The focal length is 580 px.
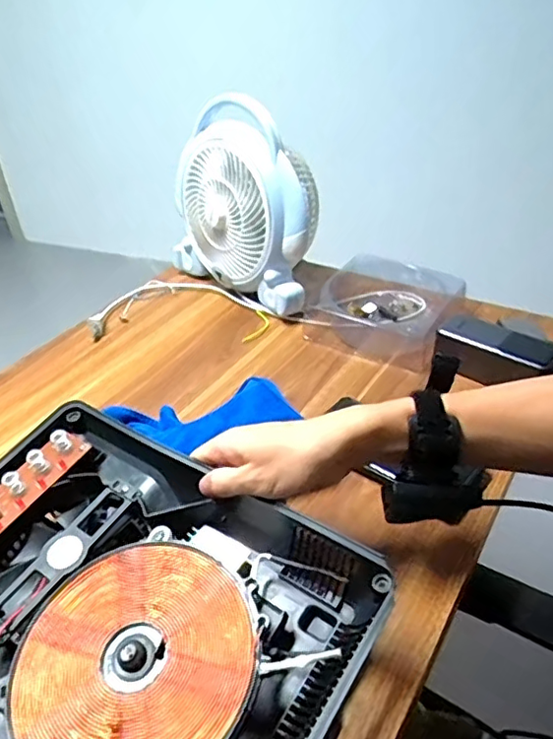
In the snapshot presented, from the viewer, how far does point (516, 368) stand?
2.077 feet

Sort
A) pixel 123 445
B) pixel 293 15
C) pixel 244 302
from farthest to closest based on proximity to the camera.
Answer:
pixel 293 15 → pixel 244 302 → pixel 123 445

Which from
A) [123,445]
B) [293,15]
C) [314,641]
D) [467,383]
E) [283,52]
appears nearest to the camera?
[314,641]

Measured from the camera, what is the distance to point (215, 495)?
0.441 meters

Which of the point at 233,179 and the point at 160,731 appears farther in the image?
the point at 233,179

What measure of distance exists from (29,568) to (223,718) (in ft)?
0.618

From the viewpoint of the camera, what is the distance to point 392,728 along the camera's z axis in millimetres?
387

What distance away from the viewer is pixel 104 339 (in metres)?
0.810

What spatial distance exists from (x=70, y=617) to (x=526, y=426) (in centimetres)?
34.0

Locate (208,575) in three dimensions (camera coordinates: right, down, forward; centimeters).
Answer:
(-4.7, 14.1, 39.9)

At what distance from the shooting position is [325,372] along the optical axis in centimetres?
70.9

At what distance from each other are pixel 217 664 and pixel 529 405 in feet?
0.881

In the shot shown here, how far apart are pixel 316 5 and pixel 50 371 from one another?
0.909 meters

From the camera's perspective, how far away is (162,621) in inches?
14.98

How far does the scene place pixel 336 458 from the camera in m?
0.428

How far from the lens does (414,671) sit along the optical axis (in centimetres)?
41.7

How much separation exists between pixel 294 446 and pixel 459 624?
0.972 ft

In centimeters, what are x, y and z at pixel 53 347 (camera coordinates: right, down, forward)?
(-30.3, -3.0, 79.4)

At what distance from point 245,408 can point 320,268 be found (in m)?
0.488

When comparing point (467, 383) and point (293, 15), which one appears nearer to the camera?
point (467, 383)

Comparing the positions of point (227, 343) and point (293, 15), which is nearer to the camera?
point (227, 343)

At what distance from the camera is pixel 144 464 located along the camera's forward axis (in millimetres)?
512

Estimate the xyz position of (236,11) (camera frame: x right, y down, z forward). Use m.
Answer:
(-0.098, -0.884, 1.445)
